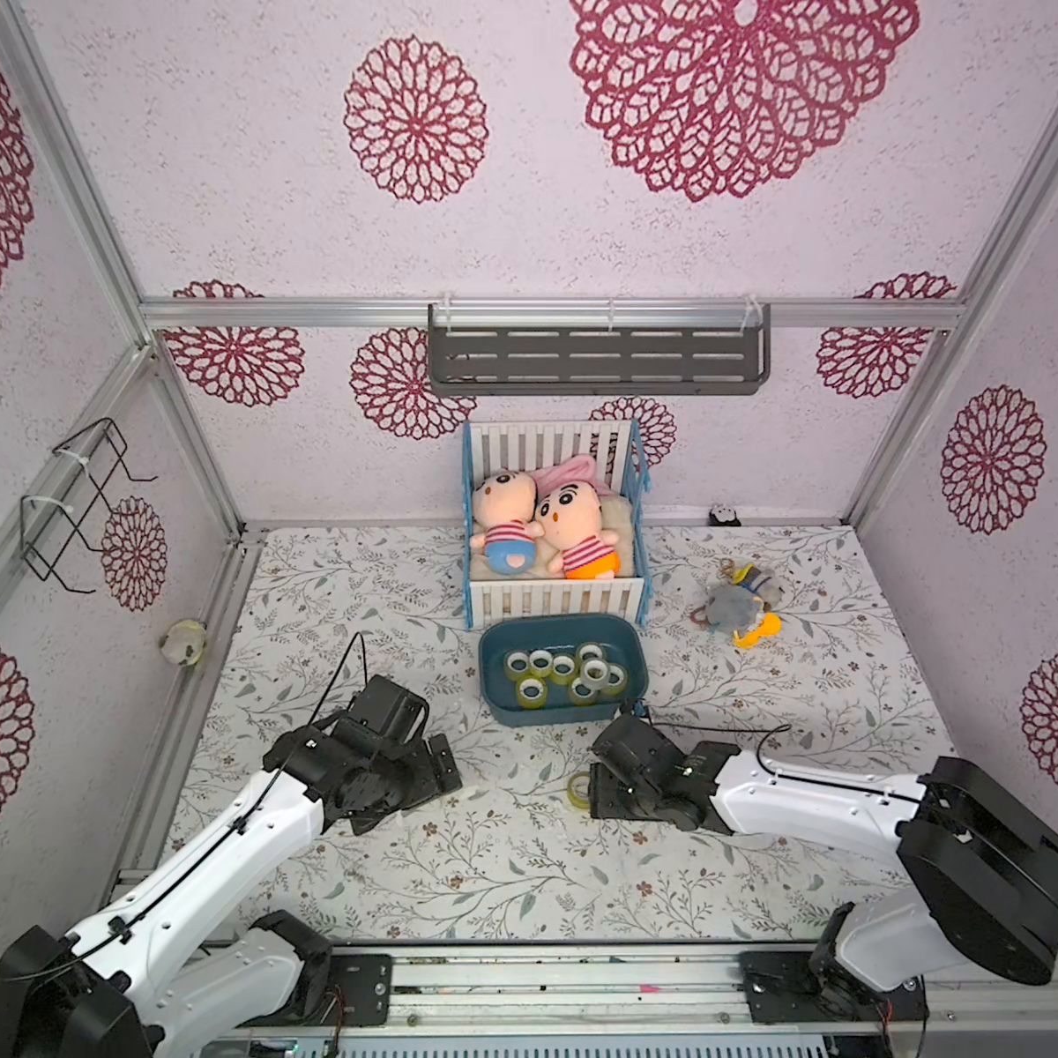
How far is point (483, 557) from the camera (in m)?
1.071
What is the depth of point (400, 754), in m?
0.740
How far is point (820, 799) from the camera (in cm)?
53.4
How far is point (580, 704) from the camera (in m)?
0.999
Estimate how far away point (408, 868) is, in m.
0.846
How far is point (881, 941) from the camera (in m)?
0.583
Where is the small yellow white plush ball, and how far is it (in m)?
(185, 640), 1.047 m
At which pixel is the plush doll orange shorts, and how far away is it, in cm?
(569, 520), 104.2 cm
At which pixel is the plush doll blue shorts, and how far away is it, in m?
(505, 509), 1.082 m
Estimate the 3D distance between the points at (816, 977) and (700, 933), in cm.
14.9
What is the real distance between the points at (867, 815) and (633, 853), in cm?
42.1
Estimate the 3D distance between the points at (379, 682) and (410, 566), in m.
0.554
